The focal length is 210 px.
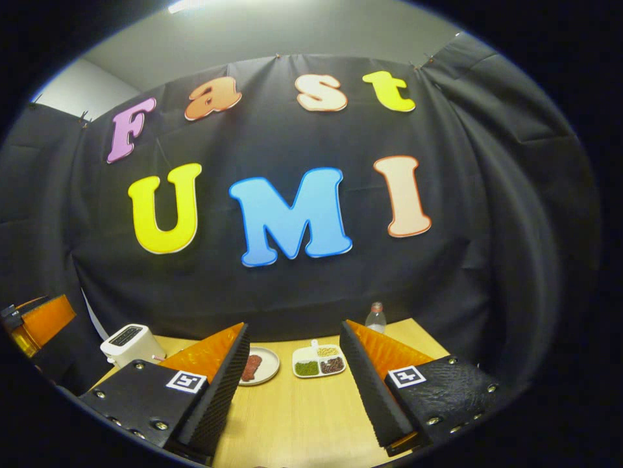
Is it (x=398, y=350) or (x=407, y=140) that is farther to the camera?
(x=407, y=140)

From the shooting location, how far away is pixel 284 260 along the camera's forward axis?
627 mm

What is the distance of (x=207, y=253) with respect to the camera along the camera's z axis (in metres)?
0.597

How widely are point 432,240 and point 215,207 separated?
0.735m

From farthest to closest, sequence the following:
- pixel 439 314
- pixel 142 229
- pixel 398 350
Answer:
pixel 439 314 → pixel 142 229 → pixel 398 350

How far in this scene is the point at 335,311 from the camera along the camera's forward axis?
2.177ft

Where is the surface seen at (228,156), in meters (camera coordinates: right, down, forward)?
(-0.251, -0.276, 0.571)

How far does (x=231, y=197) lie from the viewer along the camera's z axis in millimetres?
589

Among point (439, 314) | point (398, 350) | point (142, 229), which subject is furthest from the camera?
point (439, 314)

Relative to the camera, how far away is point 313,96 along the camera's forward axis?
563 mm

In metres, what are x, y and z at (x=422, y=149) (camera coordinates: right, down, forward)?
(0.400, -0.336, 0.606)

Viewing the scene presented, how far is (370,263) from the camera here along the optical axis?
2.131 feet

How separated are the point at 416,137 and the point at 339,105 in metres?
0.296

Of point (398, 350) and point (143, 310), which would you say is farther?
point (143, 310)

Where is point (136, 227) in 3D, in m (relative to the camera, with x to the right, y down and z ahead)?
(-0.619, -0.034, 0.548)

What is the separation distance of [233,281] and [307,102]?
2.349 feet

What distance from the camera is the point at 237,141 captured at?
22.30 inches

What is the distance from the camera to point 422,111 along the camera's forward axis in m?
0.571

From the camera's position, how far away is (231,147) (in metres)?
0.568

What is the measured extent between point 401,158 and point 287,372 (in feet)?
2.775

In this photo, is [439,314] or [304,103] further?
[439,314]

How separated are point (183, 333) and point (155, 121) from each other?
955 millimetres

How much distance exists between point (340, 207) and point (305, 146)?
237mm
